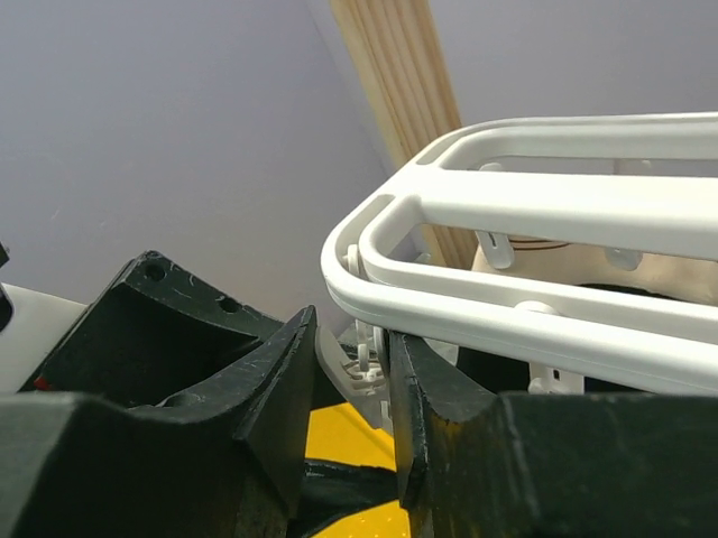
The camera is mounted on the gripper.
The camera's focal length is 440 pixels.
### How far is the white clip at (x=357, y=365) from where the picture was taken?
Approximately 6.4in.

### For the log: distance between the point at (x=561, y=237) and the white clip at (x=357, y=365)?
Approximately 3.3in.

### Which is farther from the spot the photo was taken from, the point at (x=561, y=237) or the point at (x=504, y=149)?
The point at (x=504, y=149).

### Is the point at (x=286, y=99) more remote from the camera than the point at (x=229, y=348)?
Yes.

